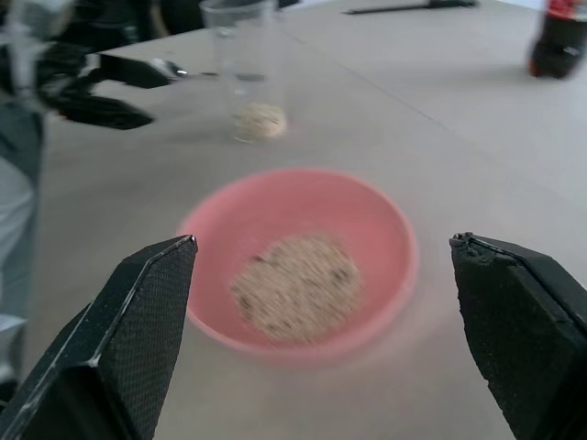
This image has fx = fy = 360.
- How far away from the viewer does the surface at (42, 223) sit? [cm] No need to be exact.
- Approximately 30 cm
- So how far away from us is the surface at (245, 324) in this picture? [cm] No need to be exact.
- Approximately 20 cm
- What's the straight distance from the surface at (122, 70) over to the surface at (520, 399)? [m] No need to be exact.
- Approximately 0.36 m
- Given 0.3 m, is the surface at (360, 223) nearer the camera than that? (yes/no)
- Yes
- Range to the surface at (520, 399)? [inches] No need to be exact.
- Approximately 3 in
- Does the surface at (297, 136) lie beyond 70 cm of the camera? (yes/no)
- No
